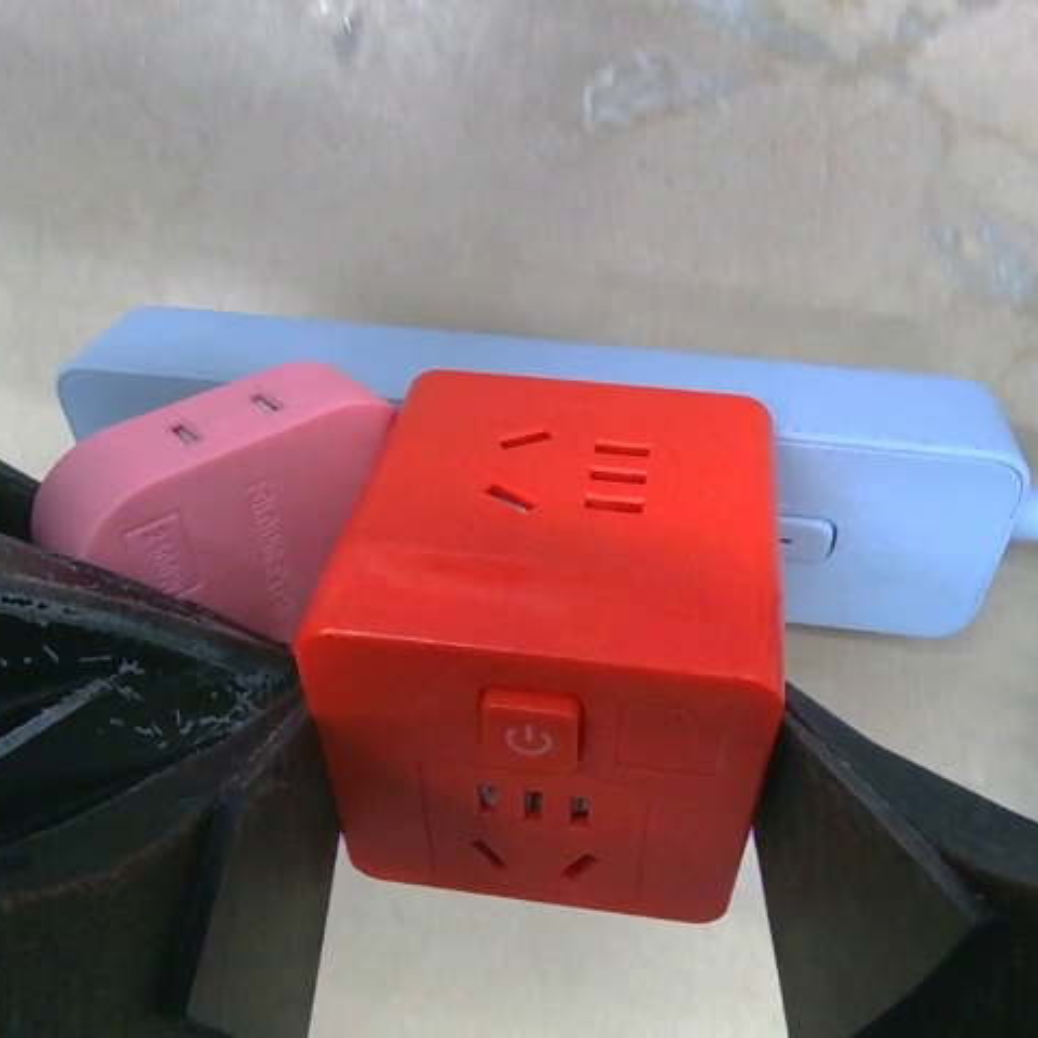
Which side of the pink adapter at column 195, row 498, left or right in the camera view, faces away from the red cube socket at column 539, row 647? Answer: left
Printed on a clear overhead transparency and flipped over, which side of the red cube socket at column 539, row 647 would the pink adapter at column 195, row 498 show up on, right or left? Answer: right
